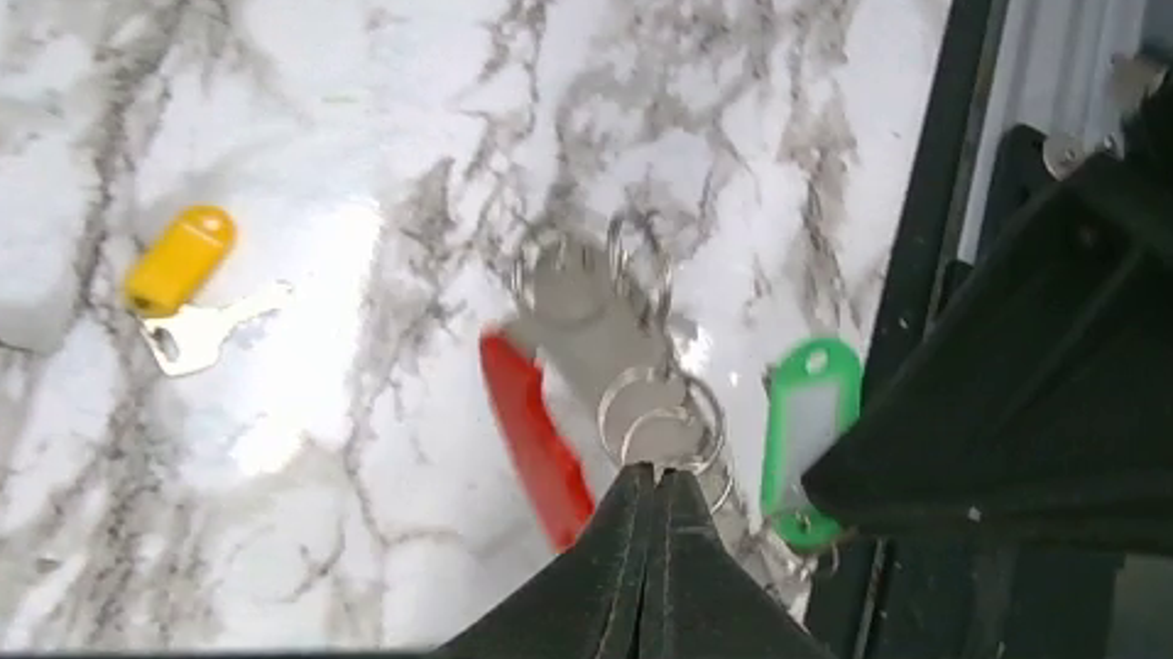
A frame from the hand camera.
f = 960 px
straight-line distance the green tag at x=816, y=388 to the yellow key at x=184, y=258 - 255 millimetres
